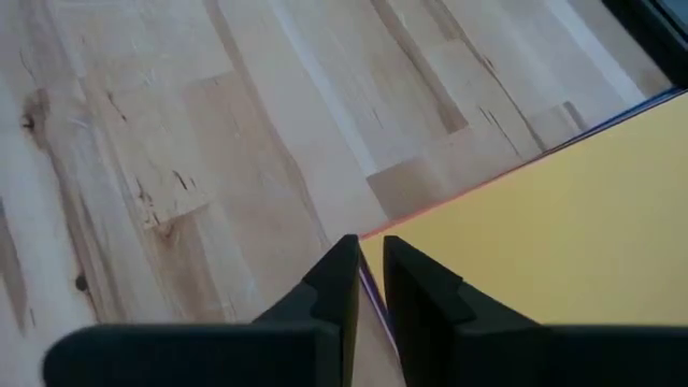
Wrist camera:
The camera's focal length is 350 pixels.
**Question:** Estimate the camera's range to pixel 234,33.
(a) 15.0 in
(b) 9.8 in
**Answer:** b

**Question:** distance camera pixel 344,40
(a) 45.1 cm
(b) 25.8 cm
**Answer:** b

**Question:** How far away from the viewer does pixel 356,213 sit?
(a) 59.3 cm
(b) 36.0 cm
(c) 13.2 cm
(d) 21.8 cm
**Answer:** d

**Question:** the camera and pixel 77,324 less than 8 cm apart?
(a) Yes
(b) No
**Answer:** b

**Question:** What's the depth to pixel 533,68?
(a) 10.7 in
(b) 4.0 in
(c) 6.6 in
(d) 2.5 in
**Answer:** a

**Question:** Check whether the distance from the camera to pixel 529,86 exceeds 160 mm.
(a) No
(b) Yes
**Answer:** b

